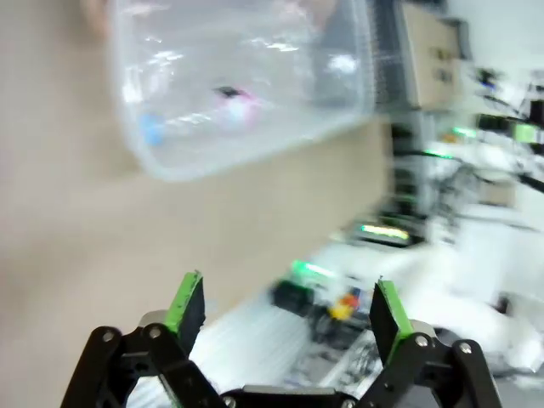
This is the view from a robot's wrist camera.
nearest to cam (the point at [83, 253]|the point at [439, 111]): the point at [83, 253]
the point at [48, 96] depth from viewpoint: 285 millimeters
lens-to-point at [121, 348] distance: 93 millimeters
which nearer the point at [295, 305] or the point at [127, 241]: the point at [127, 241]
